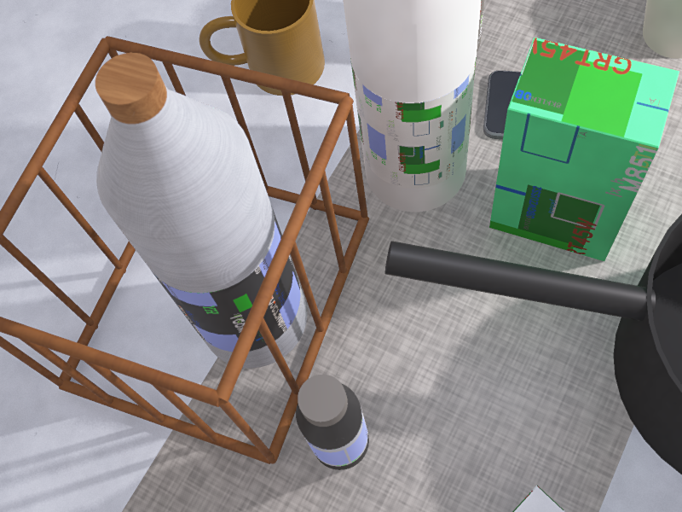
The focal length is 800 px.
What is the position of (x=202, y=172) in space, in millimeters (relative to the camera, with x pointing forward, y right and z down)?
(414, -72, -43)

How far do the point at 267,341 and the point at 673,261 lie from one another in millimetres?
331

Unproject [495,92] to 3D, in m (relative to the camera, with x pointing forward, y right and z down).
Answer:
(0.717, 0.139, -0.146)

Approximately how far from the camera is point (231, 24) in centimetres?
69.8

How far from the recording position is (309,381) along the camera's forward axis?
501mm

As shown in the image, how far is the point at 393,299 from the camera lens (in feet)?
2.133

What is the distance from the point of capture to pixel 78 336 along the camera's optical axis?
66.3cm

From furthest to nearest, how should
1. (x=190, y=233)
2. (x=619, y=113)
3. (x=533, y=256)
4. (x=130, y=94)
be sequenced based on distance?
(x=533, y=256)
(x=619, y=113)
(x=190, y=233)
(x=130, y=94)

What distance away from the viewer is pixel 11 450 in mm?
627

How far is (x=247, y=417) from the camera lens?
620mm

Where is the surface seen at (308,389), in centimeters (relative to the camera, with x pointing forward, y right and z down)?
(49.9, -2.0, 8.3)

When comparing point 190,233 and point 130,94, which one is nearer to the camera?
point 130,94

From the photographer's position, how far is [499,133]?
0.698 meters

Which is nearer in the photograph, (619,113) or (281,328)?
(619,113)

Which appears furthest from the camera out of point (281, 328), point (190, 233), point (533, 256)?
point (533, 256)

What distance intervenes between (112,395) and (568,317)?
0.366 m

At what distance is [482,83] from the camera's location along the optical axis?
2.404 ft

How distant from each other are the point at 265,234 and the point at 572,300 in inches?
7.85

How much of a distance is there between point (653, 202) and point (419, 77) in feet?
0.870

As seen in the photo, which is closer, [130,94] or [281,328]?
[130,94]

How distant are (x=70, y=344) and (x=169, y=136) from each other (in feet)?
0.497

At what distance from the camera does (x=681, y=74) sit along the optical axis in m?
0.716

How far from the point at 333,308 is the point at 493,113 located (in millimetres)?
228
